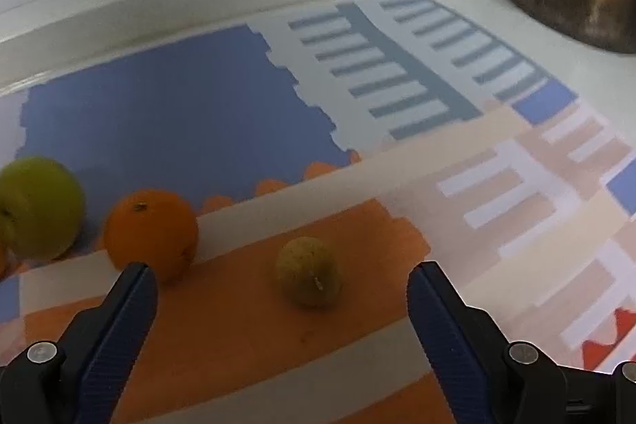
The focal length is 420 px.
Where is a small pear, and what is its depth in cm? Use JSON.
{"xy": [309, 270], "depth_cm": 15.0}
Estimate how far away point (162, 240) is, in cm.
15.8
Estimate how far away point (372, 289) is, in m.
0.165
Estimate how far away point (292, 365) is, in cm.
14.2
